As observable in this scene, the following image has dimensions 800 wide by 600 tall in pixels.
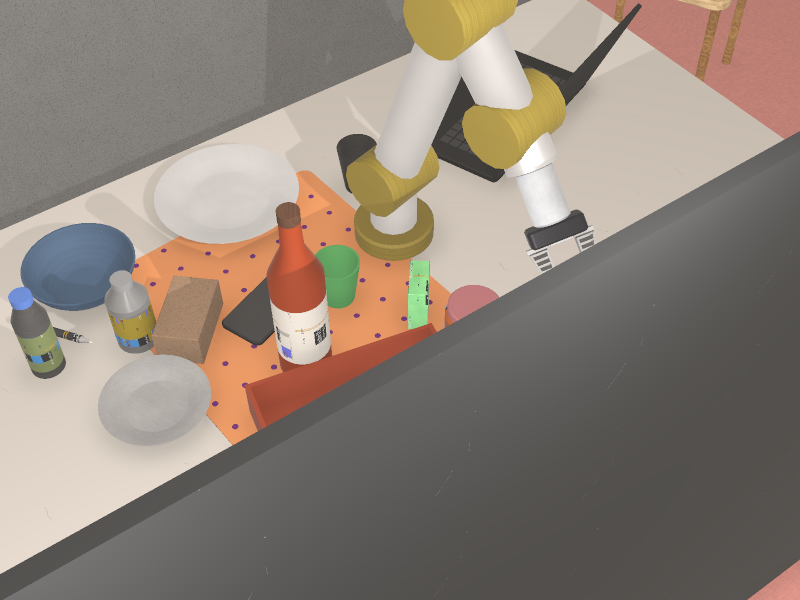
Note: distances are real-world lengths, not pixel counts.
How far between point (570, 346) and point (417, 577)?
1.070ft

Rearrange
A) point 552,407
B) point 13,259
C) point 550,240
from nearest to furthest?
point 552,407 → point 550,240 → point 13,259

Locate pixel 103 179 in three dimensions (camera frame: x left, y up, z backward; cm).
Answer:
(52.7, 21.4, -194.2)

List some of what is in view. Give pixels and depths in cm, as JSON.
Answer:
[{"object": "bottle", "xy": [297, 295], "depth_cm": 140.8}]

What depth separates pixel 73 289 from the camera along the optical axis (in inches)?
65.43

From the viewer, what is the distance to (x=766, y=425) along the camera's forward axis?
159.6 centimetres

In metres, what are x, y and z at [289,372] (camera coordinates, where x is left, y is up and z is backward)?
(0.150, -0.098, -1.483)

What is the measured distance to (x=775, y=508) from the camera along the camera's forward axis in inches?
76.97

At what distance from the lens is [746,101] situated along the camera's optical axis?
3420mm

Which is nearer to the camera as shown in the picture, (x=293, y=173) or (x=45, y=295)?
(x=45, y=295)

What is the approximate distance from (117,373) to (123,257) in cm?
22.4

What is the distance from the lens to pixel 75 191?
1.922m

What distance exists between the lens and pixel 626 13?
3736 mm

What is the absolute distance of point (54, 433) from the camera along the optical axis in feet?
4.913

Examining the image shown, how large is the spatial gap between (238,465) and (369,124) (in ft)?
3.823

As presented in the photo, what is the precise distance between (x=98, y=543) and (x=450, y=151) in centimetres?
117.9

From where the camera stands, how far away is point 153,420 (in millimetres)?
1502

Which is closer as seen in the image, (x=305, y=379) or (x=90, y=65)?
(x=305, y=379)
